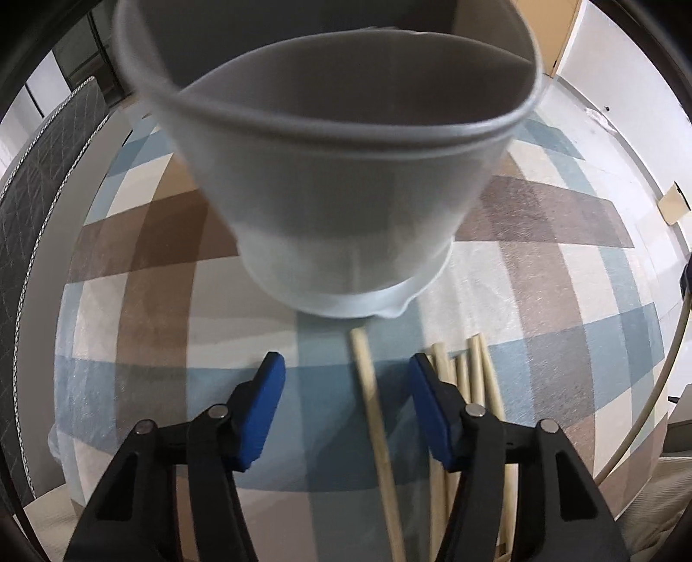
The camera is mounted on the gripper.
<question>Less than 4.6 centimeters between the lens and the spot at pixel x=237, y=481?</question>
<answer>No.</answer>
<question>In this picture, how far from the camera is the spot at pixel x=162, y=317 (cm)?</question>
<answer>13.1 centimeters.</answer>
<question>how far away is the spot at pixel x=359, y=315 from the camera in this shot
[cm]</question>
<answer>11.9 centimeters.</answer>
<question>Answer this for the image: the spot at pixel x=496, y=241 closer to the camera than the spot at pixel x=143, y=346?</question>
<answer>No.</answer>
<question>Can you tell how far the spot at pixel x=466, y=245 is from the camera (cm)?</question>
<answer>14.8 centimeters.</answer>
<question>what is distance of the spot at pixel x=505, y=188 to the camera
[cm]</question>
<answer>16.9 centimeters.</answer>
